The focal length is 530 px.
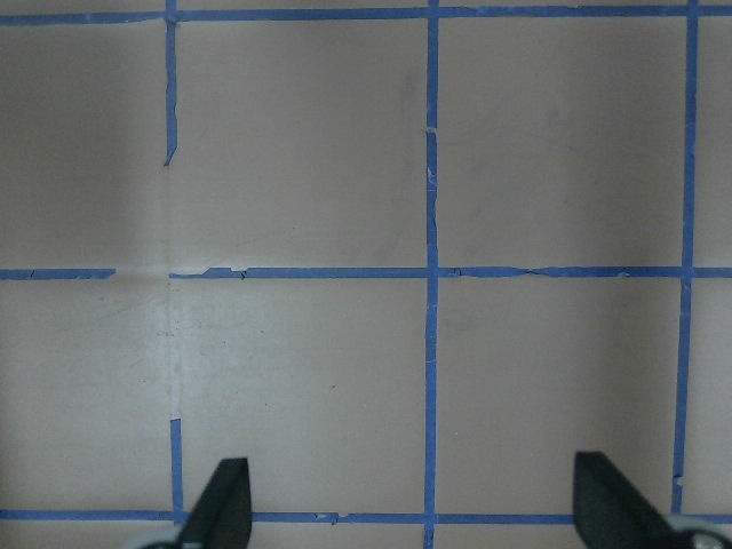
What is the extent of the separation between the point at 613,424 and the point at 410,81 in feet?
1.245

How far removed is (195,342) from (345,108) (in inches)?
10.46

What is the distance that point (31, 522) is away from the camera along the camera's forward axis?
52.9cm

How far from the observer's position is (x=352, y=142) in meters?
0.498

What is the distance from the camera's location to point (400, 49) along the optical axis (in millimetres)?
491

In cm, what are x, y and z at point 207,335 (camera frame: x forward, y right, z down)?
(51.3, -15.5, 5.9)

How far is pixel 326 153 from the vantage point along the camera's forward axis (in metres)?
0.499

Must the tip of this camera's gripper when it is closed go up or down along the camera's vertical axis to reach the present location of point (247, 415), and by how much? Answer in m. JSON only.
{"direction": "down", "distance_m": 0.080}

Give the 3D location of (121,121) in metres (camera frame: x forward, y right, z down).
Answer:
(0.501, -0.233, -0.144)

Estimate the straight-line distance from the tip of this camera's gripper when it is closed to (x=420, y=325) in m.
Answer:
0.351

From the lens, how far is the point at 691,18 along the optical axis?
48.4 centimetres

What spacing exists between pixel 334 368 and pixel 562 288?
0.754 ft

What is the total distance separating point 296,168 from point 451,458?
0.315 metres

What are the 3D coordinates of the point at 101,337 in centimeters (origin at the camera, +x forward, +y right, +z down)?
(51.6, -25.9, 6.1)

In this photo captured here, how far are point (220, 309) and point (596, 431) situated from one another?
38.1 cm

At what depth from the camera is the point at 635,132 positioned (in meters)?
0.492

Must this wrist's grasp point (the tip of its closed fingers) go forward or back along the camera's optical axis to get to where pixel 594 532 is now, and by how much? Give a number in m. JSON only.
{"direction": "back", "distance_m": 0.029}

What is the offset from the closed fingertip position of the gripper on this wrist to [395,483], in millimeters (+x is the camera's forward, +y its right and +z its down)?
(359, 14, 146)

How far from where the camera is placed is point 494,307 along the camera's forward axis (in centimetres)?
50.6

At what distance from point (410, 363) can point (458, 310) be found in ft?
0.224

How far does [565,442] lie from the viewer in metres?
0.514

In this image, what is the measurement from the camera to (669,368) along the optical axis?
507 mm
